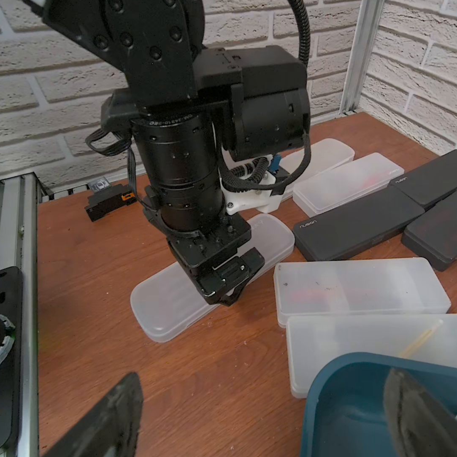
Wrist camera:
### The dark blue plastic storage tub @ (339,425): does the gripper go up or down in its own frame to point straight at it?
To aim directly at the dark blue plastic storage tub @ (339,425), the end effector must shift, in its own frame, down.

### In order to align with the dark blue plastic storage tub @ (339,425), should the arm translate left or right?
Relative to the end effector, the dark blue plastic storage tub @ (339,425) falls on the right.

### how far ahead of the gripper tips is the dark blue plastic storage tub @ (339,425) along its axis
To be level with the dark blue plastic storage tub @ (339,425), the gripper must still advance 90 millimetres.

